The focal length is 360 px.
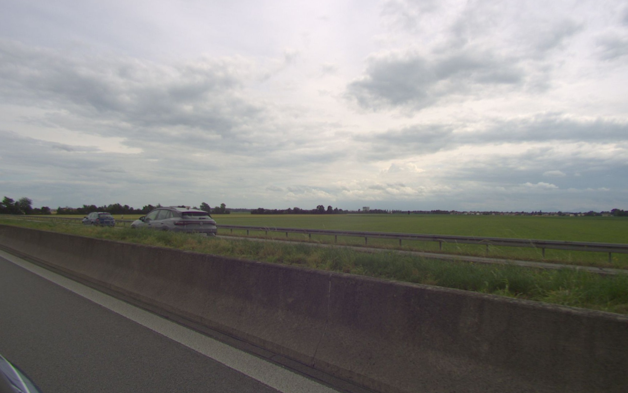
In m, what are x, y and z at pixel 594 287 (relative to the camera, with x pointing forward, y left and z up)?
(2.81, -2.16, -0.68)

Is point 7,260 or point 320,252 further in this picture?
point 320,252

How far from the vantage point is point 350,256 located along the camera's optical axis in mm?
13524

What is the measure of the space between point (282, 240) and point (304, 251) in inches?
369

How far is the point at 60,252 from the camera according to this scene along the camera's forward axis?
9.20 m

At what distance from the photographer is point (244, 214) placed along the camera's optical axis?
434 inches

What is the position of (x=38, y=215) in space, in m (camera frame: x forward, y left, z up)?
(76.09, 58.51, -3.81)

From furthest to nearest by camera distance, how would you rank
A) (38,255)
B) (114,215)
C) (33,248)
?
(114,215)
(33,248)
(38,255)

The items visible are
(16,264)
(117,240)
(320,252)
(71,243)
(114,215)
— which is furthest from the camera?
(114,215)

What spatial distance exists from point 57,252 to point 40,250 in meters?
1.71

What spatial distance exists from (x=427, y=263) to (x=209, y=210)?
23.9ft

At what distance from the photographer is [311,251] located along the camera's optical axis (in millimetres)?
15282

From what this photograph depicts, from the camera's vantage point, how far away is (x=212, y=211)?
1153cm

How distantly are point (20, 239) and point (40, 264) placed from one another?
3981 mm

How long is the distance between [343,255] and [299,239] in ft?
28.1

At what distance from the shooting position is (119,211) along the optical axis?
2846 centimetres

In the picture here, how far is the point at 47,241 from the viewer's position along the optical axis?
10.2 meters

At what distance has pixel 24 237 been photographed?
39.6 feet

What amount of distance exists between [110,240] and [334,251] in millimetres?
9234

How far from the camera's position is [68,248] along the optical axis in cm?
878

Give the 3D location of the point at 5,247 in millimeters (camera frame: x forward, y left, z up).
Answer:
(13215, 11388, -1843)

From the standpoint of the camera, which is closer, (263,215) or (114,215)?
(263,215)

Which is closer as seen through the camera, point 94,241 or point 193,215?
point 94,241
